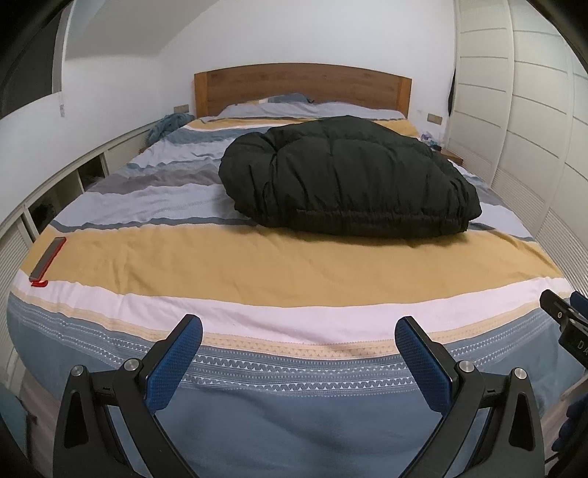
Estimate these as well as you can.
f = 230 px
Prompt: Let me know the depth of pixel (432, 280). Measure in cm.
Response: 30.7 centimetres

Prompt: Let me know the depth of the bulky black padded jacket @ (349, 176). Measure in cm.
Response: 33.8 centimetres

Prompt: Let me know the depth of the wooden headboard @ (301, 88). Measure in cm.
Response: 147.8 centimetres

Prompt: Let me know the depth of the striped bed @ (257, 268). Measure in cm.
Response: 32.3 centimetres

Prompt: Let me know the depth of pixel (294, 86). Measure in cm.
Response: 147.5 centimetres

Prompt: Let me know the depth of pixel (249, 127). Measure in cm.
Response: 120.7 centimetres

